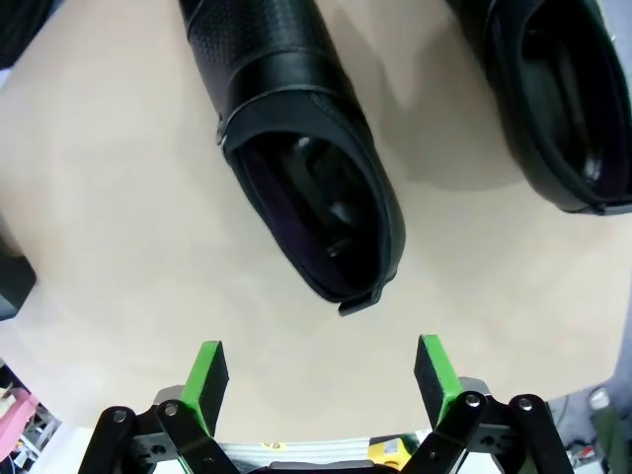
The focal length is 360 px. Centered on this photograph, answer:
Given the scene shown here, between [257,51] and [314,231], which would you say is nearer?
[257,51]

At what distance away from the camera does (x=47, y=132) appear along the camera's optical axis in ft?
0.915

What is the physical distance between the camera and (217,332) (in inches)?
14.36

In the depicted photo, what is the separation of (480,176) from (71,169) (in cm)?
37.1

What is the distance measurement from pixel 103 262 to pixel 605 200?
436 millimetres

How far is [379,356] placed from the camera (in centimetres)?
34.0

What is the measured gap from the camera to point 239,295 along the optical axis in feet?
1.089

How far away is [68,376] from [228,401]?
0.375 m

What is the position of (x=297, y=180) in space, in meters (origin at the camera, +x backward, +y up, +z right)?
(-0.185, 0.034, -0.011)

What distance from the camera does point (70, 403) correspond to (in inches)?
23.98

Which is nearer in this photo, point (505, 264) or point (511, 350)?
point (505, 264)

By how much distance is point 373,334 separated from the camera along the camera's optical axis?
0.326 m

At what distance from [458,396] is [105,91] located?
326mm

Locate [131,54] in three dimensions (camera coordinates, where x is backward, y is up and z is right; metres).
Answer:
(-0.231, 0.152, -0.149)

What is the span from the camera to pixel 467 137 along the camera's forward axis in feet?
0.734

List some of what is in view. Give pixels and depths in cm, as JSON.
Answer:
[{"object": "inner shoe", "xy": [297, 148], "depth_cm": 17.6}, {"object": "outer shoe", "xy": [553, 99], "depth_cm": 17.7}]

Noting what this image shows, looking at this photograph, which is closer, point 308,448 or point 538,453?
point 538,453

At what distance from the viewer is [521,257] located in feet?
0.849
